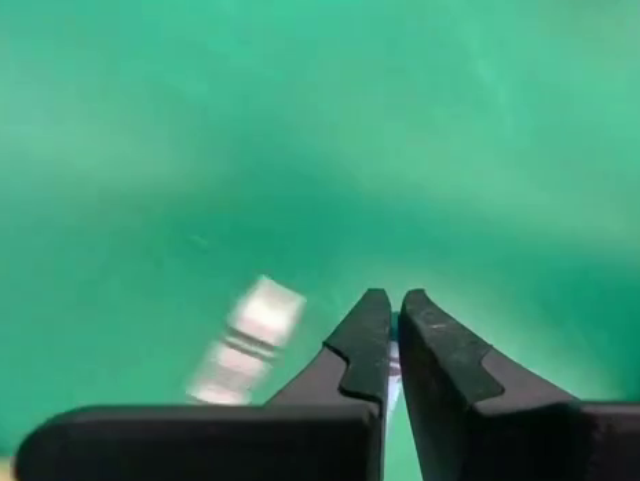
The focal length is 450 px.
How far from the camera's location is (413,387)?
0.09 metres

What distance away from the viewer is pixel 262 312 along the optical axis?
15.7 cm

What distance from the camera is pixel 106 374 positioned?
6.15 inches

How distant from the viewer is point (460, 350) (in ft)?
0.24

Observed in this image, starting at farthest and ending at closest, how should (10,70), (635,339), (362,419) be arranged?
1. (635,339)
2. (10,70)
3. (362,419)

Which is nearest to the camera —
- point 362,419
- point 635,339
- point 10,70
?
point 362,419

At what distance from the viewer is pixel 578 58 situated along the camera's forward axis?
0.15 m

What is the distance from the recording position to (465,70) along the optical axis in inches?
5.85

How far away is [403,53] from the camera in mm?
146

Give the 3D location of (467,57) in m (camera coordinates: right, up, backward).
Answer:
(0.050, 0.062, -0.148)

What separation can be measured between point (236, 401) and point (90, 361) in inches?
1.96

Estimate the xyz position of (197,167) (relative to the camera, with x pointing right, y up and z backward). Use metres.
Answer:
(-0.039, 0.023, -0.148)

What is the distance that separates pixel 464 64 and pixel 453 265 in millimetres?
70

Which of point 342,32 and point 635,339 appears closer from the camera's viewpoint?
point 342,32

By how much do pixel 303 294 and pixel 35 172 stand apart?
0.300 ft

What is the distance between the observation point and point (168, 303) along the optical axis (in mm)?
154

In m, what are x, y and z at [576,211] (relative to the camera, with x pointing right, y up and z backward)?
(0.096, 0.011, -0.159)

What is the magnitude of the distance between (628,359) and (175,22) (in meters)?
0.21

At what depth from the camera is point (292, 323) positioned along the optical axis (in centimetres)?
15.8

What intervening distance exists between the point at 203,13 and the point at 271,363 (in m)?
0.12

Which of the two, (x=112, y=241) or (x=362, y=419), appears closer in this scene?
(x=362, y=419)

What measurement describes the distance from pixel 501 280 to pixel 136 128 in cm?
13.5
